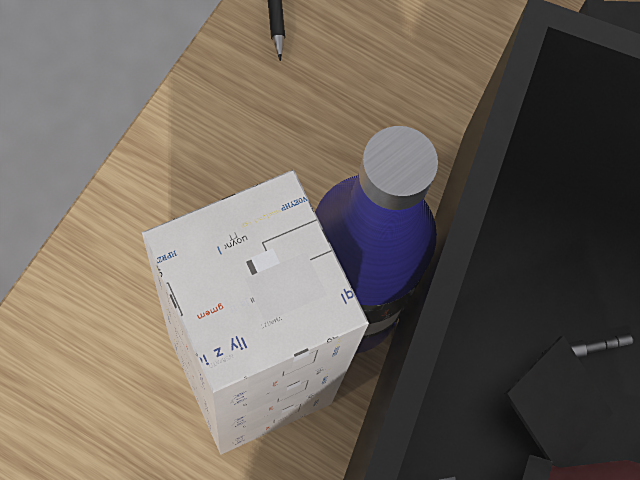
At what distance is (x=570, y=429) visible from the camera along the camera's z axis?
642 millimetres

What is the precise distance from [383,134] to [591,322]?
0.275m

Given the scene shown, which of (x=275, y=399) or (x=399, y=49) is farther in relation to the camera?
(x=399, y=49)

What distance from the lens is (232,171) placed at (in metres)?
0.696

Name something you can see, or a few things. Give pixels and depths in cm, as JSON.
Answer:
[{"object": "box", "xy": [255, 308], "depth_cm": 46.4}]

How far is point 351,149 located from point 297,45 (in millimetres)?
78

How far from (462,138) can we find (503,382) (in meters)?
0.154

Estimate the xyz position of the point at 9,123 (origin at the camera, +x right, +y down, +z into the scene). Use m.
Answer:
(-0.440, -0.165, 1.620)

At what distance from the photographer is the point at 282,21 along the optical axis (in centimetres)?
72.0

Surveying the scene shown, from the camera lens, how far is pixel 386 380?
22.65 inches

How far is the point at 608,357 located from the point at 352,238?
236 millimetres

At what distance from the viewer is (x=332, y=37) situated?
728mm

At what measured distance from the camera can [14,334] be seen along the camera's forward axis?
65.7 cm

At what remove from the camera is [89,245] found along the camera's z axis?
2.216ft

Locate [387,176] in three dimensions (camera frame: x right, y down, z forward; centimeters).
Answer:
(2.7, -2.5, 45.3)

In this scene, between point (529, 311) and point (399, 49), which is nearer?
point (529, 311)

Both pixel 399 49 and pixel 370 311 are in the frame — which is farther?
pixel 399 49

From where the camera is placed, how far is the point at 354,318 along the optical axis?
0.465 metres
